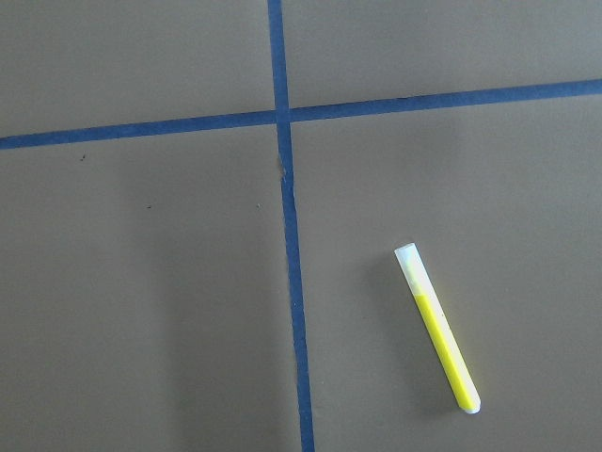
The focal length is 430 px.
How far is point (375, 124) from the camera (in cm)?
32.0
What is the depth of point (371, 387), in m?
0.335
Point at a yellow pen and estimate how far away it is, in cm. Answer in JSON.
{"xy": [461, 381], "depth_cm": 32.3}
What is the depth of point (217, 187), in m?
0.333
